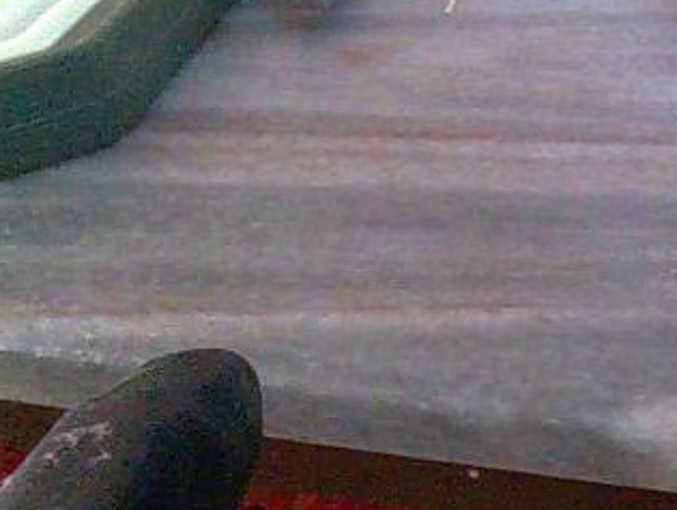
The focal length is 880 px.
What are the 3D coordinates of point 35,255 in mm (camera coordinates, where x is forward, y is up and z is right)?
(179, -1, -57)

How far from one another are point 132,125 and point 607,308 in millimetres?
116

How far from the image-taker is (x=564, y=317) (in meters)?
0.15

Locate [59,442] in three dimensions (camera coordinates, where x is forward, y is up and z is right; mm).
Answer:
(76, -16, -23)

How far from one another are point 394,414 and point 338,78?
10.4cm

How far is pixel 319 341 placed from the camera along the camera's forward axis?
153 mm

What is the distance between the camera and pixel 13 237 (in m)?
0.18

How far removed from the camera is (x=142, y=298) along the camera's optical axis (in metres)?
0.17

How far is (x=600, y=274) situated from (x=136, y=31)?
0.12 m

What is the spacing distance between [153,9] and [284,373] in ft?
0.35

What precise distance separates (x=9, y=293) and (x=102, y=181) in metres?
0.04

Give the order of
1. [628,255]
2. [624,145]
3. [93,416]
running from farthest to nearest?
[624,145] → [628,255] → [93,416]

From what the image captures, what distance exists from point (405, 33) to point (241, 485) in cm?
16.2

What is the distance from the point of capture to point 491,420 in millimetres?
137

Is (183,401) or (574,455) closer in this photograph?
(183,401)

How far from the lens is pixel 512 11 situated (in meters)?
0.24

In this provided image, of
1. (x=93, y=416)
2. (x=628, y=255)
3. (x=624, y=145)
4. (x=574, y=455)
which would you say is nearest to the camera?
(x=93, y=416)

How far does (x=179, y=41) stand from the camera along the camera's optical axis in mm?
228

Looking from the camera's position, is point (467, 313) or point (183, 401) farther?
point (467, 313)

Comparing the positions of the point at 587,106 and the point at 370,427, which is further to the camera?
the point at 587,106

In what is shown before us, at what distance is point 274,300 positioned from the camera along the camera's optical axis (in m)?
0.16

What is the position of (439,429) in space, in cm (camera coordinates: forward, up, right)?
(14.1, -2.9, 1.7)

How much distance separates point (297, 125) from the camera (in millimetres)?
206
